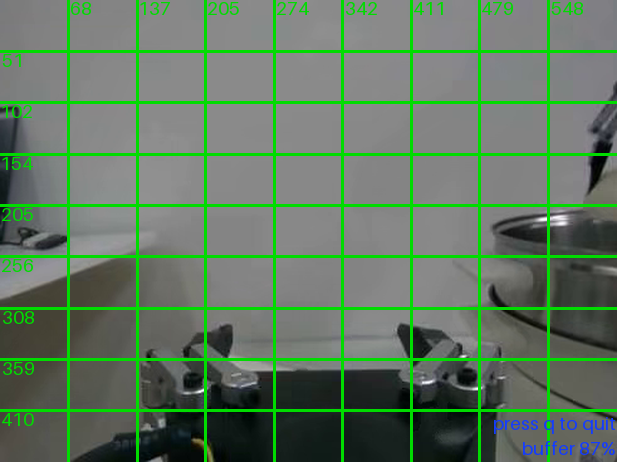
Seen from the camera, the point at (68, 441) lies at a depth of 0.786 metres.
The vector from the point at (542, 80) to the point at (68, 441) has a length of 1.059 metres.
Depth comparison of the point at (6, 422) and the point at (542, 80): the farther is the point at (6, 422).
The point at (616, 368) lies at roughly 0.302 metres from the camera.
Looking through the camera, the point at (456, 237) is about 0.683 metres away.
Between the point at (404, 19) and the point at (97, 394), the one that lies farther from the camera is the point at (97, 394).
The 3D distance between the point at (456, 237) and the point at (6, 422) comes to 0.929 metres.
